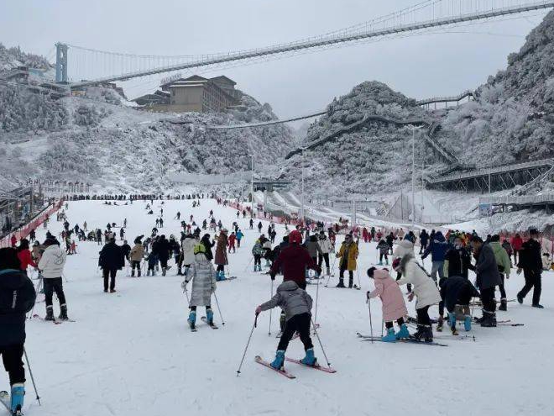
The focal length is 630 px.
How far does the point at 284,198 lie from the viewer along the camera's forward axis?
77074 mm

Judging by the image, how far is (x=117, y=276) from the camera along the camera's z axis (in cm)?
1826

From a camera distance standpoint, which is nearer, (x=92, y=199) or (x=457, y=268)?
(x=457, y=268)

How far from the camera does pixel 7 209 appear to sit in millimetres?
46070

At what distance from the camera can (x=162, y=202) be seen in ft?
193

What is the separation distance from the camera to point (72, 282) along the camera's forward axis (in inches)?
672

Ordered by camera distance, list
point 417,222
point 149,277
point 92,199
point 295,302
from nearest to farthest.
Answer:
1. point 295,302
2. point 149,277
3. point 417,222
4. point 92,199

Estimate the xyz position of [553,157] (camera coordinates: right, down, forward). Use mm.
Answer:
(28475, -5151, 63206)

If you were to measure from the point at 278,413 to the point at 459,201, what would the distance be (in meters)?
67.5

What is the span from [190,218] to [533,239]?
3654 centimetres

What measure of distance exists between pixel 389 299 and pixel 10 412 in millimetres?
4378

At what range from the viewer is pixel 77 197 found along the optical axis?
64467mm

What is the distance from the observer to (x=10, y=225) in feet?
120

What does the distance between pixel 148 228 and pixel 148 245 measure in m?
17.7

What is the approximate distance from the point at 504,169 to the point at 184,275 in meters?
55.0

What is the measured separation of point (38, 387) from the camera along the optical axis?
6418 mm

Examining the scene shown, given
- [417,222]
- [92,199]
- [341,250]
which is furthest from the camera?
[92,199]

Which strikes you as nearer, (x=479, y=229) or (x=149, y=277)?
(x=149, y=277)

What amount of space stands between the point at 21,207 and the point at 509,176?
48.4 metres

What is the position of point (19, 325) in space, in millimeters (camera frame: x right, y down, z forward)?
(-2033, 927, 5272)

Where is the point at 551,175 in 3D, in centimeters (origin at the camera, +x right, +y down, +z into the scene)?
(2510, -296, 5615)

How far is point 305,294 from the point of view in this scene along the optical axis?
6921 mm
